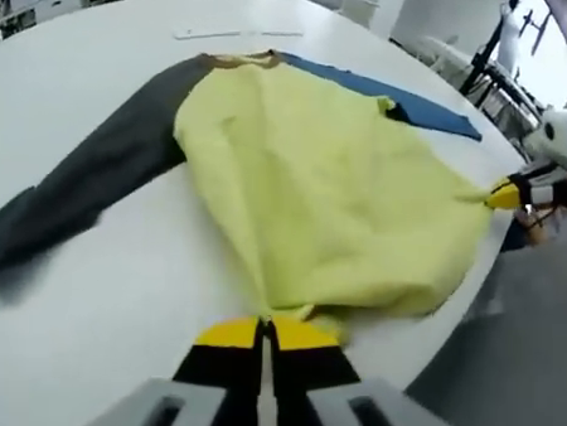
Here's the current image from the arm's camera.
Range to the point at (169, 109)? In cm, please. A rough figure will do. 25
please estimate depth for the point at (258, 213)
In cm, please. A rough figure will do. 17
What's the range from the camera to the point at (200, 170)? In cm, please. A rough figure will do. 19
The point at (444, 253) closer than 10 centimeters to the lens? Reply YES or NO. NO.
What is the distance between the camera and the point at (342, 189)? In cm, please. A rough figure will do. 21
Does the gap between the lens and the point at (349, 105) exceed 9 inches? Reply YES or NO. YES.
